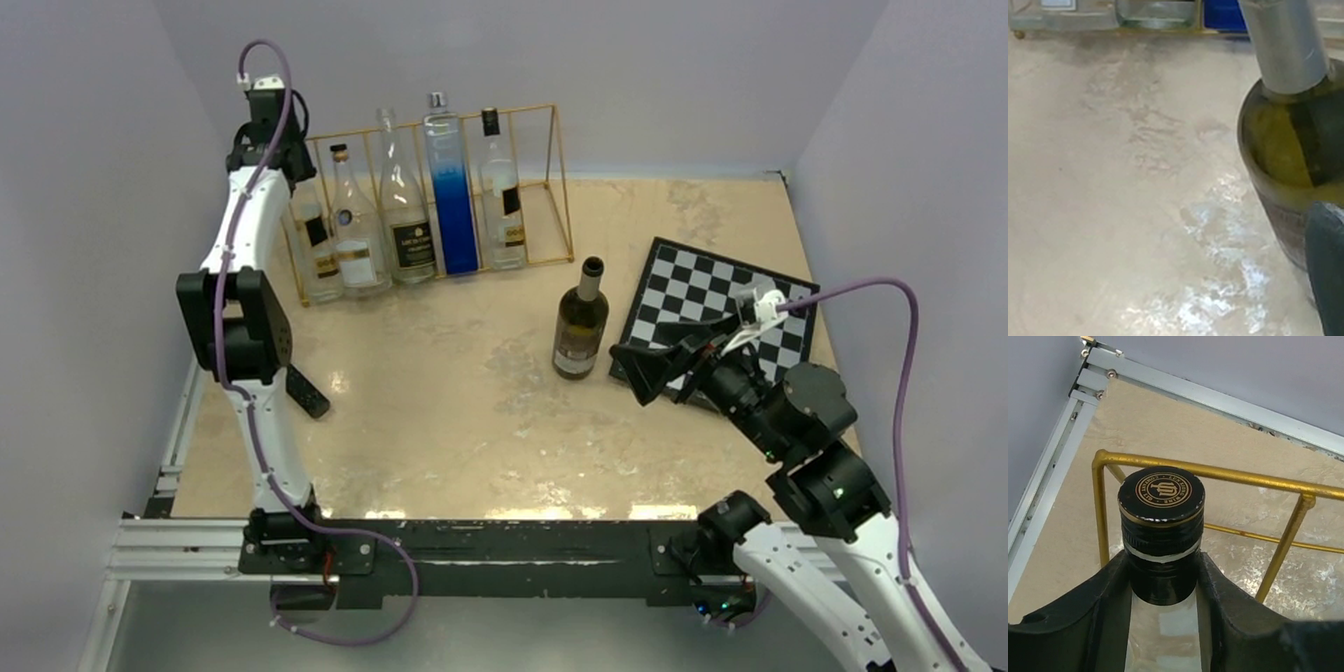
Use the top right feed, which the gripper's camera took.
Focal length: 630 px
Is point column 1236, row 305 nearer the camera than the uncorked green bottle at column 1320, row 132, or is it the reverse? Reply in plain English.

the uncorked green bottle at column 1320, row 132

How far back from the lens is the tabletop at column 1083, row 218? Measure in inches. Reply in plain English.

Somewhere near 22.2 inches.

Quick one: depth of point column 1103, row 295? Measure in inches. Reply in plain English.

The depth is 20.2 inches.

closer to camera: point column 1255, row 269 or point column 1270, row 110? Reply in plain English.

Pretty sure it's point column 1270, row 110.

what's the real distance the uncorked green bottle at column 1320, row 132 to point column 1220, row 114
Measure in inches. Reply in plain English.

Best guess: 11.7 inches.

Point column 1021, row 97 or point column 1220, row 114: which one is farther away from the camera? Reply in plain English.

I'd go with point column 1021, row 97.

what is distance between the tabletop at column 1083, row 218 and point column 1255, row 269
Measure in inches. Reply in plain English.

Somewhere around 6.6 inches.

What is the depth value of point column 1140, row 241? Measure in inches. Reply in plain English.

Roughly 20.8 inches from the viewpoint.

